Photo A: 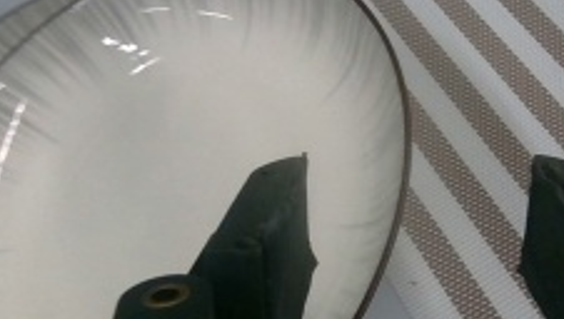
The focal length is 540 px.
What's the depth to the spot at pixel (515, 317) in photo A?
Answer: 17.6 cm
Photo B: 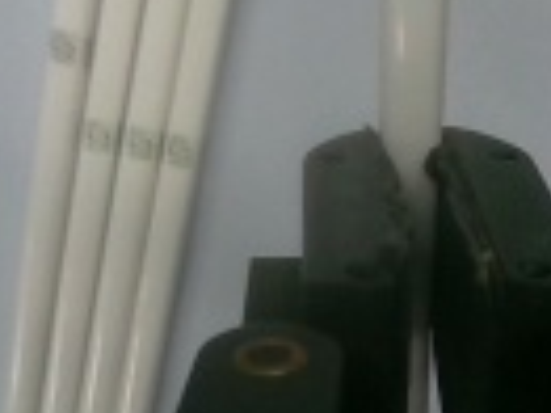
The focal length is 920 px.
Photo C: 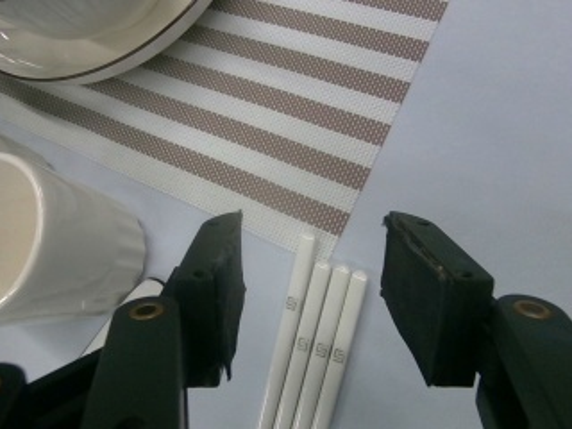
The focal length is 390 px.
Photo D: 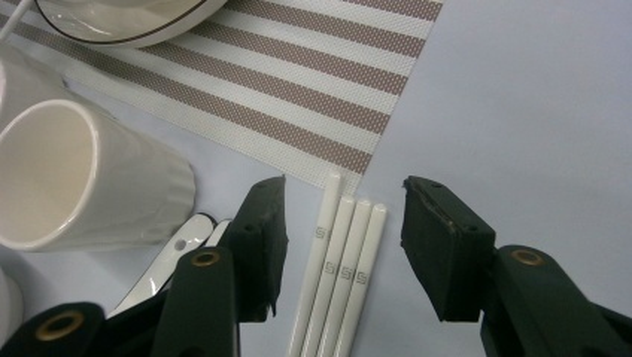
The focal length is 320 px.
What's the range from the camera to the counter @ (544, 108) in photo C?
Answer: 16.7 cm
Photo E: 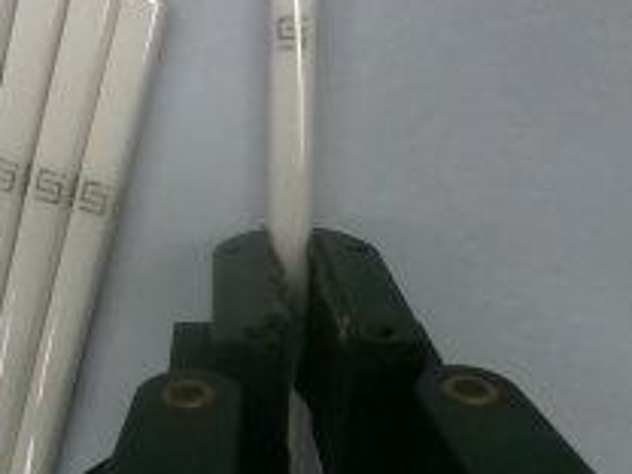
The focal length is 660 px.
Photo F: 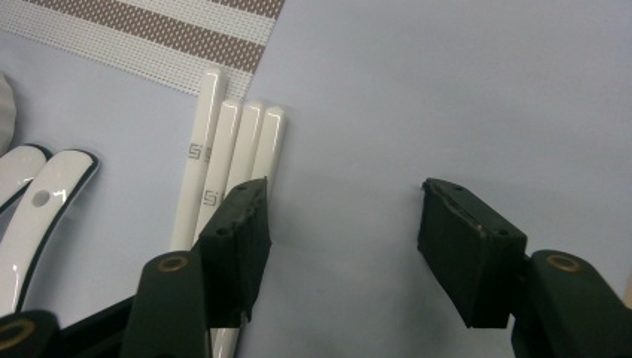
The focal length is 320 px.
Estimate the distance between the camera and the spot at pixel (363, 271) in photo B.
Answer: 7.8 cm
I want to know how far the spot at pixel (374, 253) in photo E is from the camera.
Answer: 10.0 cm
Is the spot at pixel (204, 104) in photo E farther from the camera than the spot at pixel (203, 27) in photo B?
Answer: No
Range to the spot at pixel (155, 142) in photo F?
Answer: 12.1 cm
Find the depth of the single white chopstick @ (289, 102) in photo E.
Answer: 10.9 cm
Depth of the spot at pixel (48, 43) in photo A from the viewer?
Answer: 24.4 cm
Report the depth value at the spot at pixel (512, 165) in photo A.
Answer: 19.7 cm
